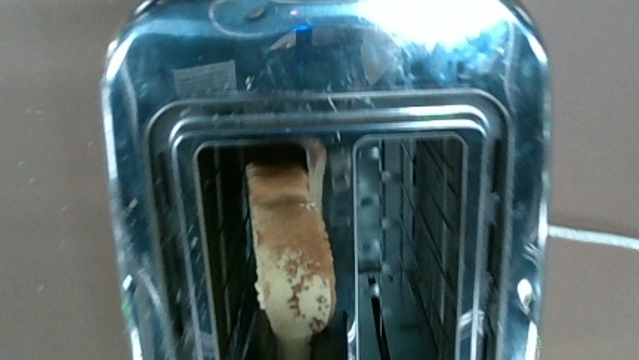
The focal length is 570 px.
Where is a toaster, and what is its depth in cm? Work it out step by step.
Pixel: (391, 71)
Endpoints: (110, 174), (547, 189)
Size in pixels = √((547 − 110)² + (189 − 174)²) = 437 px
Physical size ≈ 14.8 cm
Distance from the camera = focal length × physical size / size in pixels = 570 × 14.8 / 437 = 19.3 cm
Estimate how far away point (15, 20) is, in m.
0.350
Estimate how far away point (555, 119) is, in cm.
38.1
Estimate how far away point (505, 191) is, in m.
0.194
